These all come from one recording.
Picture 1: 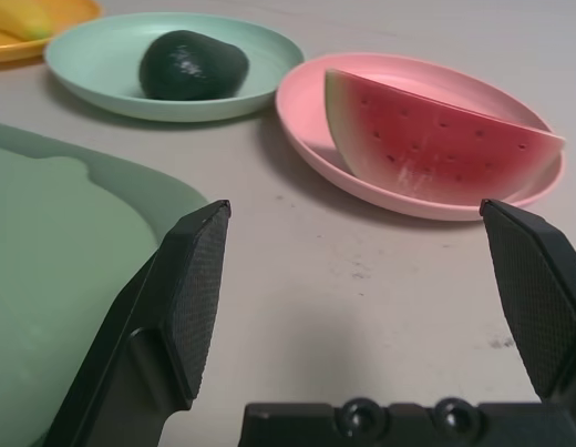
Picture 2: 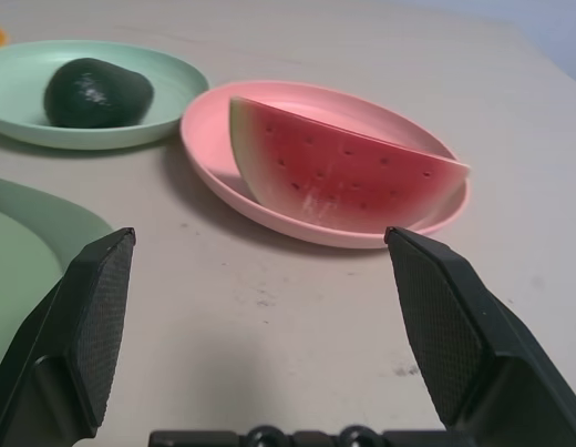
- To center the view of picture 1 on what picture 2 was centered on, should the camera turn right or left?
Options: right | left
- right
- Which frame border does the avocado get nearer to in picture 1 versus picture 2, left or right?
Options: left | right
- right
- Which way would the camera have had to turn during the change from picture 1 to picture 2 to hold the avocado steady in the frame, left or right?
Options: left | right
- left
